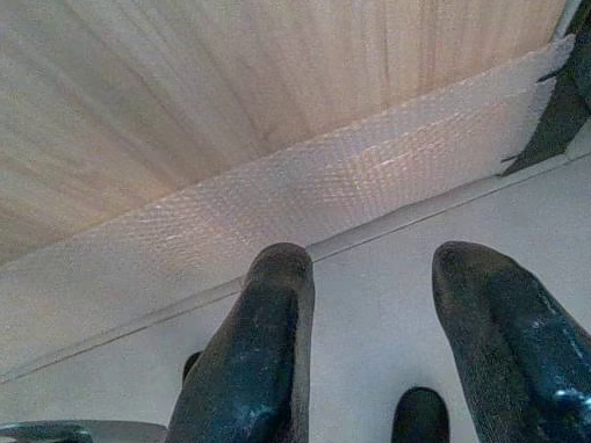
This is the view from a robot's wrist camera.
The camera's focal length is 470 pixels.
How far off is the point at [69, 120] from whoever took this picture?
about 31.8 centimeters
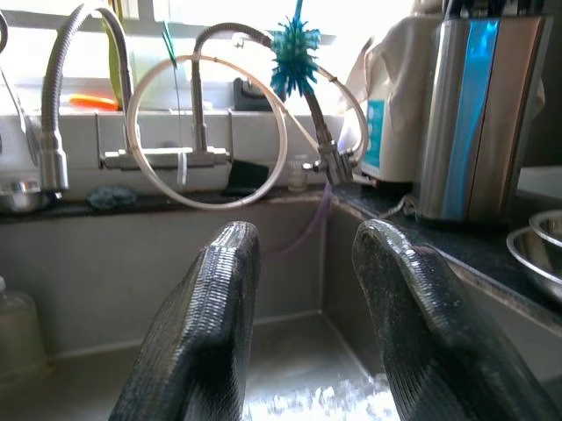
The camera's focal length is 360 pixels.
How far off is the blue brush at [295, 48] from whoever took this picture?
about 38.7 centimeters
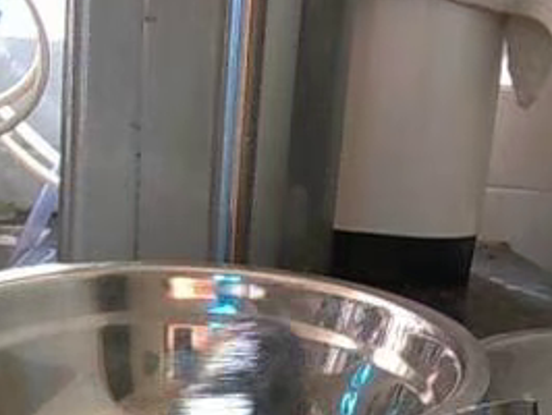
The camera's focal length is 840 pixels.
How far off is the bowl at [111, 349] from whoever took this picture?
about 23.7 centimeters
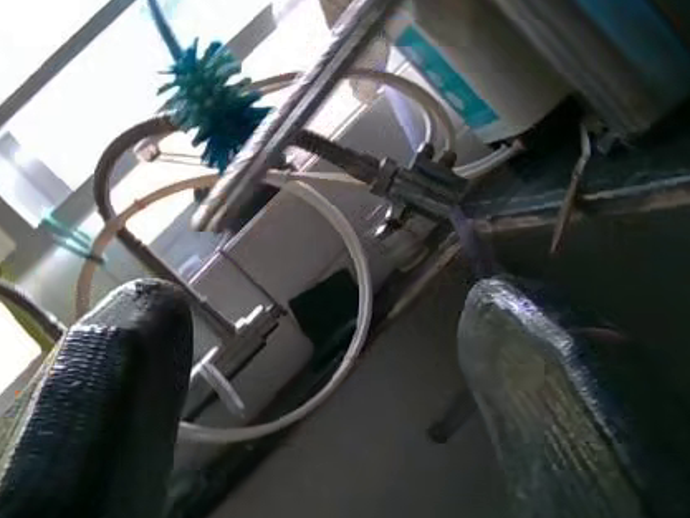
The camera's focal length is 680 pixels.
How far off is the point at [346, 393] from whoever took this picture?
about 54.2 centimeters
